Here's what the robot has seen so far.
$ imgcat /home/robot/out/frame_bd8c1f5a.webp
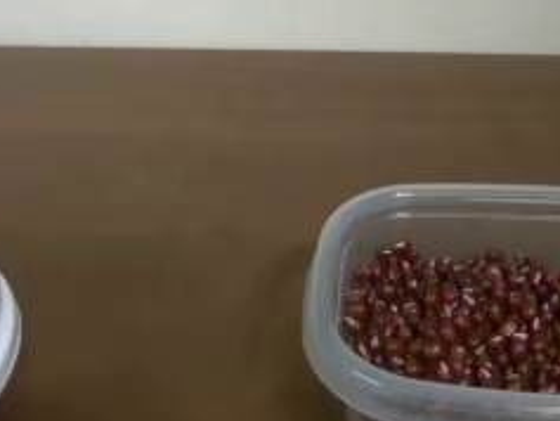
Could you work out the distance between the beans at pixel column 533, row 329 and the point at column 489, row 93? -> 30.2 cm.
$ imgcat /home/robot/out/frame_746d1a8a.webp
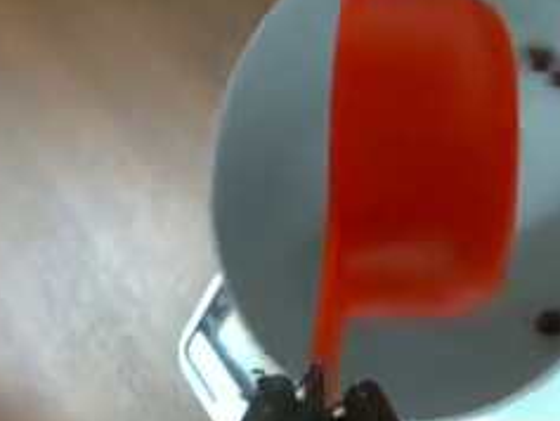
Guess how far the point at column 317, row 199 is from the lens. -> 22.9 cm.
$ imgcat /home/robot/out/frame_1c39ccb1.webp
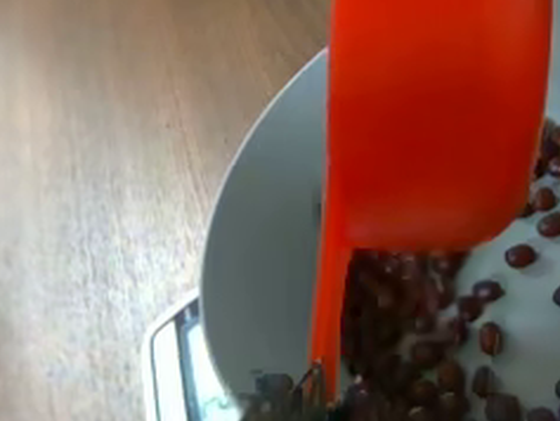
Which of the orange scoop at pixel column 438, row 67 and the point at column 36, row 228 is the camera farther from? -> The point at column 36, row 228.
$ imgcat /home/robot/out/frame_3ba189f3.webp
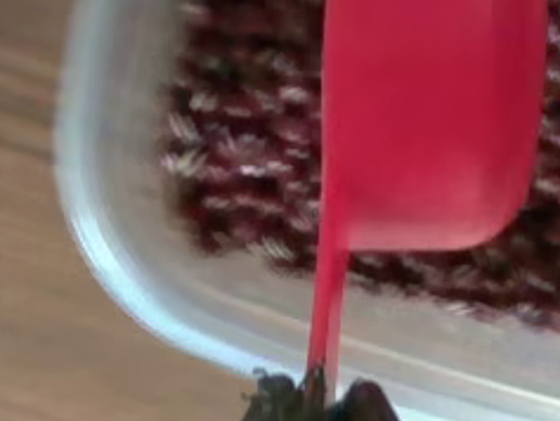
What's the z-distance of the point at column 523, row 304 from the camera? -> 16.4 cm.
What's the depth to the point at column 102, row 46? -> 14.3 cm.
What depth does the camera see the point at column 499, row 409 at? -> 17.4 cm.
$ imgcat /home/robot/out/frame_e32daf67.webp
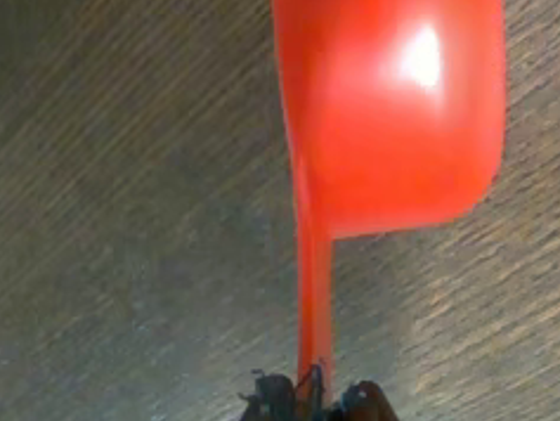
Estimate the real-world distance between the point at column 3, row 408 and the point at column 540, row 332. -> 15.3 cm.
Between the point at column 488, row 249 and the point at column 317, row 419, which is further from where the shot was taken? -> The point at column 488, row 249.
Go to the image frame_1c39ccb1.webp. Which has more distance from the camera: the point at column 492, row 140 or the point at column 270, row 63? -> The point at column 270, row 63.
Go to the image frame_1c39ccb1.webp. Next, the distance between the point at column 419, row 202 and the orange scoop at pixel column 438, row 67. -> 1.9 cm.
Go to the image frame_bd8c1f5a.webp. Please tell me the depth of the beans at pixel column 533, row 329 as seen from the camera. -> 27.7 cm.
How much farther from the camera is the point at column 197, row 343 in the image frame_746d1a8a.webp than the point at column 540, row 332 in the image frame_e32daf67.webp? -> 16.4 cm.
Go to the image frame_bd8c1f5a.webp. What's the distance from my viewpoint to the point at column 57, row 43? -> 64.7 cm.
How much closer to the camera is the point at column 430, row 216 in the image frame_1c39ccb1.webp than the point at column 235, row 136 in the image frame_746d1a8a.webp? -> 11.1 cm.
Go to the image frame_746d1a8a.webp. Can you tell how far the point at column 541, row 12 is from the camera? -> 18.9 cm.
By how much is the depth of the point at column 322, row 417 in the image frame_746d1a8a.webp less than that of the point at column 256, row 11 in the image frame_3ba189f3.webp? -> 7.0 cm.
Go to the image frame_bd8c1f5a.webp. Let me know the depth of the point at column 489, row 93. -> 54.3 cm.
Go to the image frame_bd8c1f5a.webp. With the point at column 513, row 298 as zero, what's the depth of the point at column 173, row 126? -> 23.3 cm.
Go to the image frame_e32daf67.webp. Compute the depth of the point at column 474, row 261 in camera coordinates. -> 14.7 cm.
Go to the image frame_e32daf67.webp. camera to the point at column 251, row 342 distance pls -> 17.8 cm.
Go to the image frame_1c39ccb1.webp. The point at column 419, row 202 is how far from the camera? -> 10.5 cm.
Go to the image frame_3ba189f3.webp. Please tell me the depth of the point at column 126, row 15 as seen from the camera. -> 14.4 cm.
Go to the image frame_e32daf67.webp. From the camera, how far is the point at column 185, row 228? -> 17.8 cm.
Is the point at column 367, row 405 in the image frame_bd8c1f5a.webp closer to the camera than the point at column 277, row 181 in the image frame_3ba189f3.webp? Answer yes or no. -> No.
